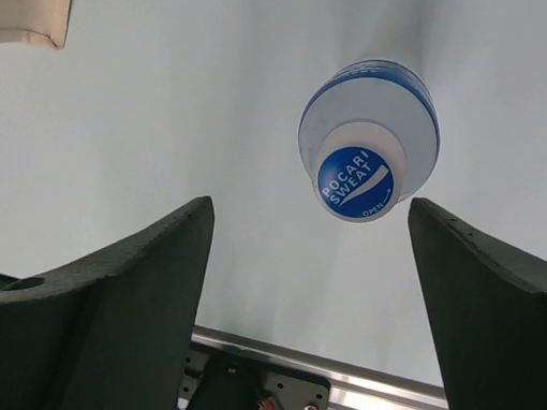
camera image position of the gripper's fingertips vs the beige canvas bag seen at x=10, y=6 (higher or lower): Lower.
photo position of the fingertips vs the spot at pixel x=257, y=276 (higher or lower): Higher.
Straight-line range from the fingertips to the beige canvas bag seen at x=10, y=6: 329 mm.
